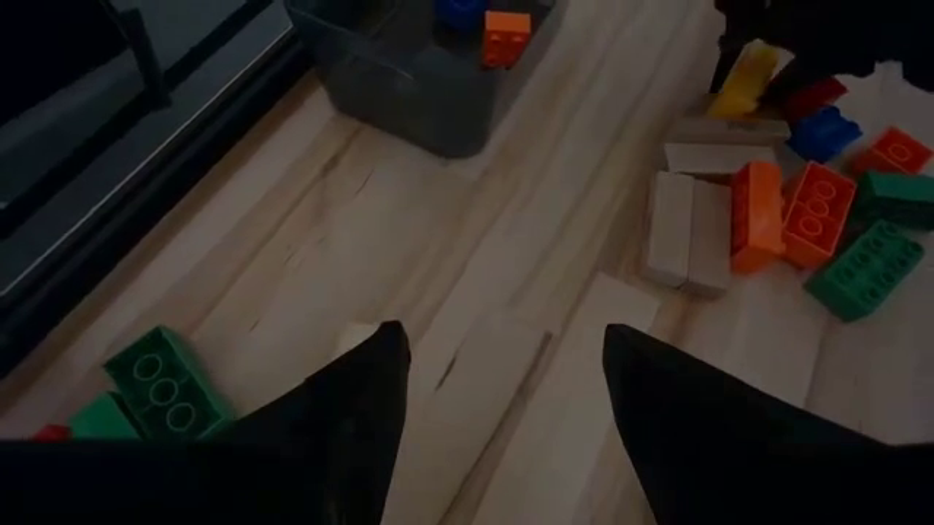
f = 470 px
If a laser dot intended for the green brick at (851, 285) fell on the plain tan wooden block at (666, 250), would the dot be off to the right or left of where it should be?
Options: right | left
left
Seen from the camera, does reaching the green brick at (851, 285) from its right put the hand between the plain tan wooden block at (666, 250) and the green brick at (851, 285)?
Options: no | yes
no
